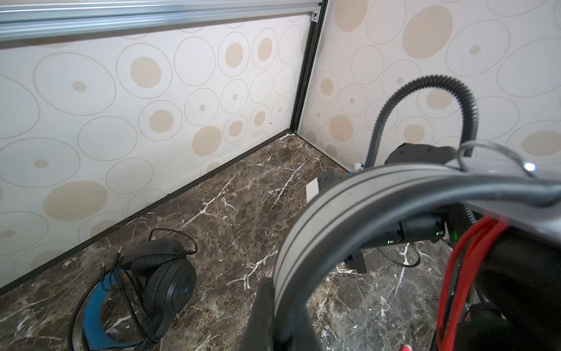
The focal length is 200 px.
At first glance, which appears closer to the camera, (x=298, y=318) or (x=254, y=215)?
(x=298, y=318)

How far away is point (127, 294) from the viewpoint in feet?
1.238

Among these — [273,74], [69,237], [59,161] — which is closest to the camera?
[59,161]

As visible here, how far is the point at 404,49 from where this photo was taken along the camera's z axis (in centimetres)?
53.6

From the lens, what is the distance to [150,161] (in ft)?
1.728

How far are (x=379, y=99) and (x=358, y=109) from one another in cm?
7.5

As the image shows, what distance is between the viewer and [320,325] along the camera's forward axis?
439mm

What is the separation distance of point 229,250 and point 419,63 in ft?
2.260

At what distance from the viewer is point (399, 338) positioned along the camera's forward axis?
1.452 feet

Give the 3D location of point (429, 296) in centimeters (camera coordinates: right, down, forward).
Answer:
(39.4, 29.3, 50.9)

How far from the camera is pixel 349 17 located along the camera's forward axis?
1.958 ft

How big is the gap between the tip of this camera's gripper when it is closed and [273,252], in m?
0.455

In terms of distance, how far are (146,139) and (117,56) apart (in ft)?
0.586

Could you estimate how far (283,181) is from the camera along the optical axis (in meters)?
0.688

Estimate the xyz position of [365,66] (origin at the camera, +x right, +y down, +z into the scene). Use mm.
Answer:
(279, -323, 622)

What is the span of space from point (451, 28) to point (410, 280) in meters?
0.594

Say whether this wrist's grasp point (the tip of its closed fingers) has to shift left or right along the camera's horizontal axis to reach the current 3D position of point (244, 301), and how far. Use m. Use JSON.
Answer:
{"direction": "left", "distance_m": 0.075}

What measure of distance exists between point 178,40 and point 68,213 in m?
0.442

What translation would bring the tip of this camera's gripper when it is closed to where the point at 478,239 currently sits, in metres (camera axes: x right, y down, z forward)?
(0.119, -0.015, 0.022)

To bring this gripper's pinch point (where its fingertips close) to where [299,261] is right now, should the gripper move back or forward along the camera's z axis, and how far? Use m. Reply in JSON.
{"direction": "back", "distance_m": 0.027}

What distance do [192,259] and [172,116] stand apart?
342mm

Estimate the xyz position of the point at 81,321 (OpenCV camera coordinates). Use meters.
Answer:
(-0.391, 0.272, 0.390)

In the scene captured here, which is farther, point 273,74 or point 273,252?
point 273,74

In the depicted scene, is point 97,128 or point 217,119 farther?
point 217,119

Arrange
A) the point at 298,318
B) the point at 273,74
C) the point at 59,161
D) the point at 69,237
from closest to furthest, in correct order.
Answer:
the point at 298,318 < the point at 59,161 < the point at 69,237 < the point at 273,74

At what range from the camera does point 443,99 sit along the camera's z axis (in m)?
0.527

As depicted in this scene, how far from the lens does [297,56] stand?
27.73 inches
